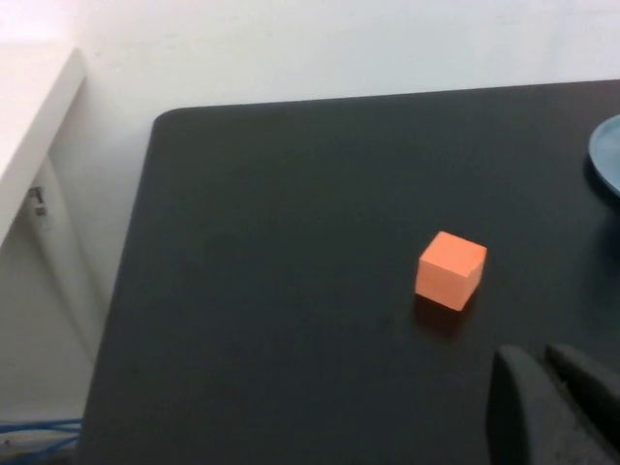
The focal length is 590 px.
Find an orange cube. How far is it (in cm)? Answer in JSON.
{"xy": [452, 270], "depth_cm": 41.7}
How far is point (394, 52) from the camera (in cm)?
64.8
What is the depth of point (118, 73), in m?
0.64
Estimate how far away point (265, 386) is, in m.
0.39
